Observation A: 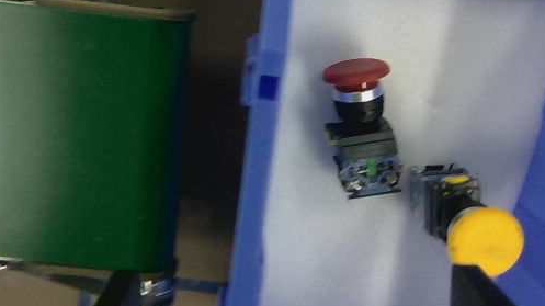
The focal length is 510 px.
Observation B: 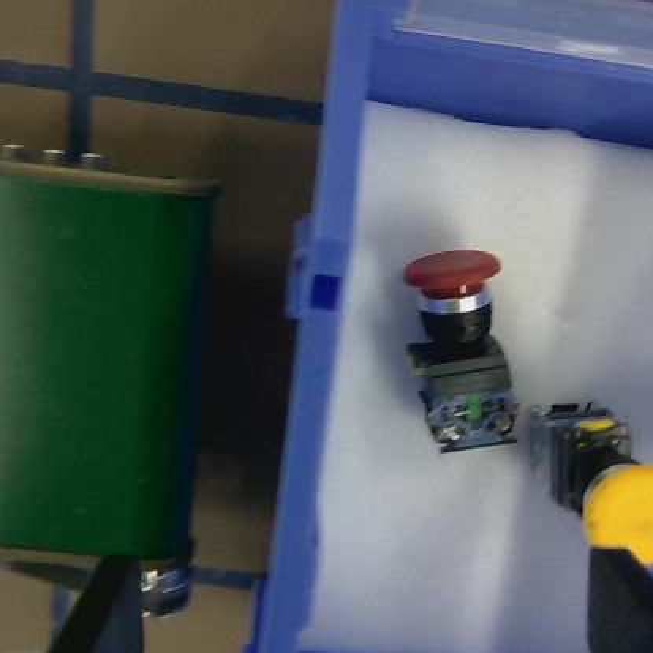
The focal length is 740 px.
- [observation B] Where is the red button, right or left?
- right
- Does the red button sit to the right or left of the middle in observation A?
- right
